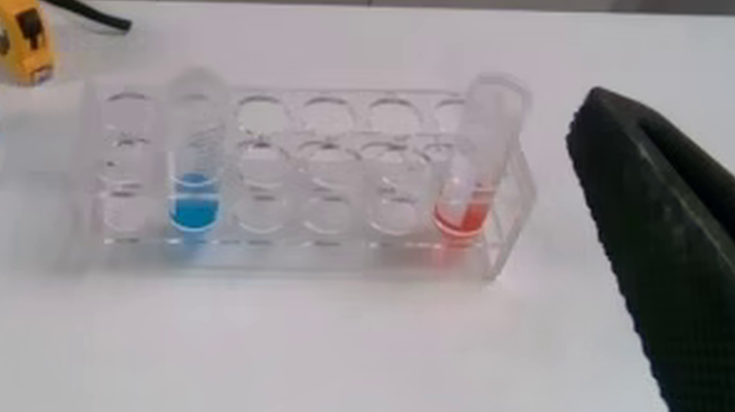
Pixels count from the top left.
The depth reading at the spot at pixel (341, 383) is 42cm.
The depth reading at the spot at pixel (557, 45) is 62cm.
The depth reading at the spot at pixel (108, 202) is 42cm.
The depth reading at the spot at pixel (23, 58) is 50cm.
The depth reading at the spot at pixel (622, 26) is 64cm.
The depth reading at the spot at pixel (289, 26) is 59cm.
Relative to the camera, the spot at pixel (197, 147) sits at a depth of 41cm.
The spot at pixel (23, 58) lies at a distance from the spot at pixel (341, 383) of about 29cm.
